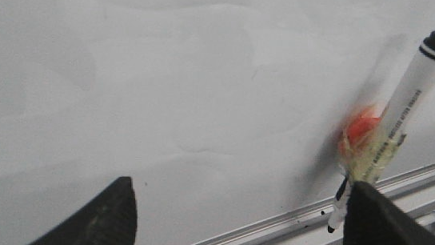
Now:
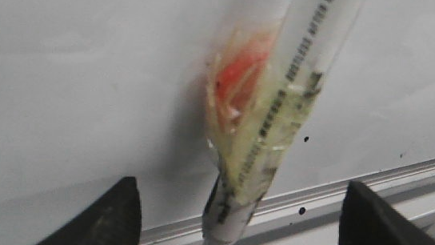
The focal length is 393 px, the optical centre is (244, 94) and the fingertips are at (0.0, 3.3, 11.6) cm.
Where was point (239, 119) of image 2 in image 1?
[362, 154]
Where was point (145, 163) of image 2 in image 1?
[302, 174]
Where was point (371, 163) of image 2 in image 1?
[419, 162]
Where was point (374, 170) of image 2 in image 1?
[421, 166]
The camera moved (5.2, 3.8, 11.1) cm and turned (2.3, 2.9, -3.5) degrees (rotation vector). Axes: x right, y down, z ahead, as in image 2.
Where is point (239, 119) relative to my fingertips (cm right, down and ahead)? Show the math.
In image 1: (362, 154)
Lens distortion: small
Corrected for the turn = (362, 154) rotated by (-2.3, -2.9, 3.5) degrees = (337, 176)
Disparity in x = 337 − 239 = 98 px
Pixels from centre = 337 − 244 = 93 px
Depth = (focal length × move right − pixels from centre × move ahead) ÷ disparity = (393 × 5.2 − 93 × 11.1) ÷ 98 = (2043.6 − 1032.3) ÷ 98 = 1011.3 ÷ 98 = 10.3 cm
Right of the camera = (x − centre x) × depth ÷ focal length = (239 − 244) × 10.3 ÷ 393 = -0.1 cm
Down from the camera = (y − centre y) × depth ÷ focal length = (119 − 94) × 10.3 ÷ 393 = 0.7 cm
From the fingertips = (right, down, depth) − fingertips = (-0.1, 0.7, 10.3) − (0.0, 3.3, 11.6) = (-0.1, -2.6, -1.3) cm
Between the fingers? no
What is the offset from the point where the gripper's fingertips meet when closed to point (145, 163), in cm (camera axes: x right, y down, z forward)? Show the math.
In image 1: (302, 174)
Lens distortion: small
Corrected for the turn = (302, 174) rotated by (-2.3, -2.9, 3.5) degrees = (277, 193)
Disparity in x = 277 − 145 = 132 px
Pixels from centre = 277 − 244 = 33 px
Depth = (focal length × move right − pixels from centre × move ahead) ÷ disparity = (393 × 5.2 − 33 × 11.1) ÷ 132 = (2043.6 − 366.3) ÷ 132 = 1677.3 ÷ 132 = 12.7 cm
Right of the camera = (x − centre x) × depth ÷ focal length = (145 − 244) × 12.7 ÷ 393 = -3.2 cm
Down from the camera = (y − centre y) × depth ÷ focal length = (163 − 94) × 12.7 ÷ 393 = 2.2 cm
From the fingertips = (right, down, depth) − fingertips = (-3.2, 2.2, 12.7) − (0.0, 3.3, 11.6) = (-3.2, -1.1, 1.1) cm
Between the fingers? maybe
